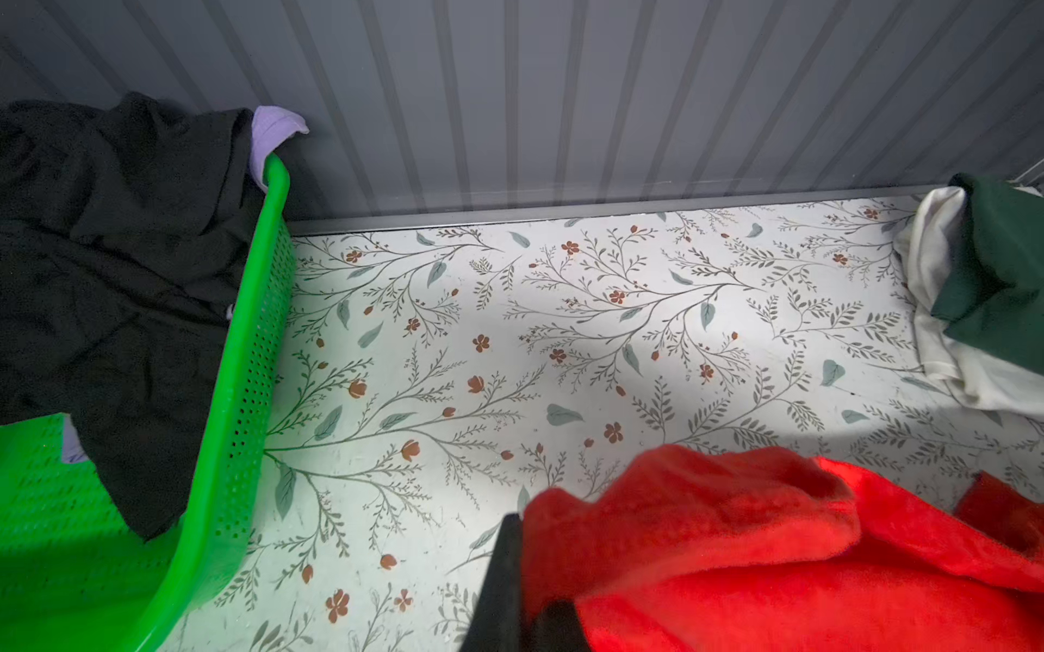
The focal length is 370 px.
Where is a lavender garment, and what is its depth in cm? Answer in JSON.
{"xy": [277, 123], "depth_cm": 31.0}
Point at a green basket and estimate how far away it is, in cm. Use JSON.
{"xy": [95, 589], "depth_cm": 25.4}
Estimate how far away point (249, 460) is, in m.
0.269
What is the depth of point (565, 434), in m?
0.312
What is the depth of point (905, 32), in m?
0.335
